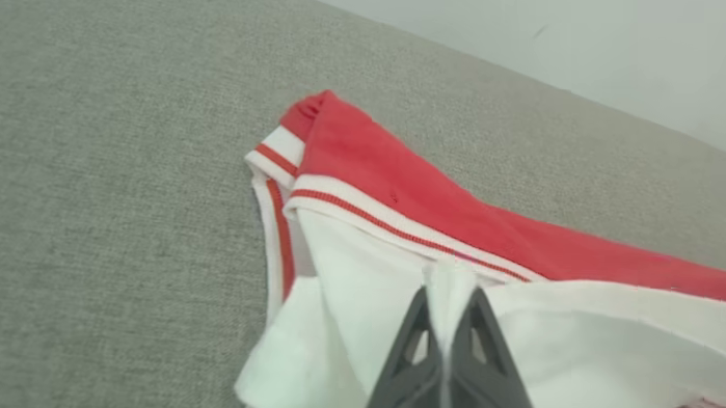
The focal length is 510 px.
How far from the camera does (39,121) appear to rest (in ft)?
0.629

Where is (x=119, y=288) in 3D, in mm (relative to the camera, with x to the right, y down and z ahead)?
(-68, 24, 151)

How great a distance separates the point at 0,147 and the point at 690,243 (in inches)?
12.44

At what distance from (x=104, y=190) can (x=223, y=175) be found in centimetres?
3.8

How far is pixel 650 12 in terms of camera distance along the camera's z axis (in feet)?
1.884

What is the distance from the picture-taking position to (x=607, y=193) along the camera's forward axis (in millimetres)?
279

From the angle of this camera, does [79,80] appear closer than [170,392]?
No

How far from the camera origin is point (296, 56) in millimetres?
285

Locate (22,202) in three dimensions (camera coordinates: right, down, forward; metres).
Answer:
(-0.100, 0.000, 0.164)

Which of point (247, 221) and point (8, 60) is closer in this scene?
point (247, 221)

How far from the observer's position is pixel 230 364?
0.467 ft

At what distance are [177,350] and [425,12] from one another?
0.516 metres

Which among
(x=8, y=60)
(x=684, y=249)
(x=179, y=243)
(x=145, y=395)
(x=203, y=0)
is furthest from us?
(x=203, y=0)

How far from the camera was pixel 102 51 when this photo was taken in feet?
0.770

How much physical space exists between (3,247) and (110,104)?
75mm

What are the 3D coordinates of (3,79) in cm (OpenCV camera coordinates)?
(-12.6, -4.3, 20.4)

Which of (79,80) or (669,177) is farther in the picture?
(669,177)

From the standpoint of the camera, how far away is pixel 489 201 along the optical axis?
23.2 cm

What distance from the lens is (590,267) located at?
8.36 inches

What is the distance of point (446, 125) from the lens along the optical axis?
0.276 metres

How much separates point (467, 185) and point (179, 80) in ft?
0.432

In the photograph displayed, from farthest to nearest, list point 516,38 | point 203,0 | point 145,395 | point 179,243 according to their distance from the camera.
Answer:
point 516,38 > point 203,0 > point 179,243 > point 145,395

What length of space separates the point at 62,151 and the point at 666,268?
0.257m
